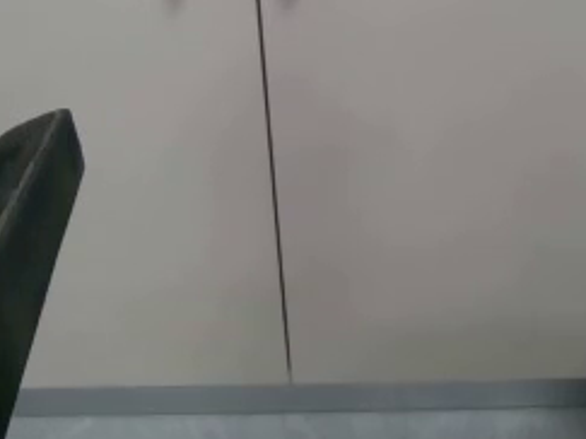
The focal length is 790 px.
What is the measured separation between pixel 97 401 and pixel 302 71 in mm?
510

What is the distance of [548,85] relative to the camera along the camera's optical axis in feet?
1.911

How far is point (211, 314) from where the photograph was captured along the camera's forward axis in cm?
74.6

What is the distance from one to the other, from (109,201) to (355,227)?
20.8 centimetres

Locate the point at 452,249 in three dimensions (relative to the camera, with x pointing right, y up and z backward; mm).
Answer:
(139, -26, -691)

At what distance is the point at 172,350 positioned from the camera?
2.557 feet

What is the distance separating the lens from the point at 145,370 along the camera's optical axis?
31.37 inches

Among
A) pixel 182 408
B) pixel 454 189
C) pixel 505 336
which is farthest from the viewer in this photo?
pixel 182 408

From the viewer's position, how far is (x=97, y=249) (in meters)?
0.691

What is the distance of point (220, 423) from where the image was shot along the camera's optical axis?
2.993 ft

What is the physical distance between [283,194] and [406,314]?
0.607ft

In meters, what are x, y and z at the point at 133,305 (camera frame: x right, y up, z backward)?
(-0.149, -0.079, -0.738)

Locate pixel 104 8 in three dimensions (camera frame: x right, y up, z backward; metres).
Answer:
(-0.133, 0.148, -0.543)

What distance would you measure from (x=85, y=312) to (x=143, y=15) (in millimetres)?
315

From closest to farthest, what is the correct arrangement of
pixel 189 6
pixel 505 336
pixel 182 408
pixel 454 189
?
pixel 189 6 → pixel 454 189 → pixel 505 336 → pixel 182 408

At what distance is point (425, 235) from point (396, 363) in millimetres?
171

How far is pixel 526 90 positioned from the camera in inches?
23.00

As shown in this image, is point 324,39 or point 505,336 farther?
point 505,336

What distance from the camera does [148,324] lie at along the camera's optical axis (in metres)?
0.755

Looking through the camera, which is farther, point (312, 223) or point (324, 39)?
point (312, 223)

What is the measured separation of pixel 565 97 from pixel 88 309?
1.520 ft

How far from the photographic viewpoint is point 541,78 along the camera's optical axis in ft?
1.896

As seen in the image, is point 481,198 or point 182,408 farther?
point 182,408
